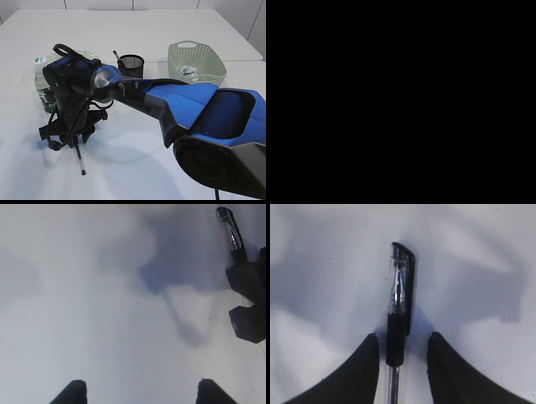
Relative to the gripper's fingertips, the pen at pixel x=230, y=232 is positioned 7.9 centimeters to the right, 4.8 centimeters up and 17.9 centimeters forward.
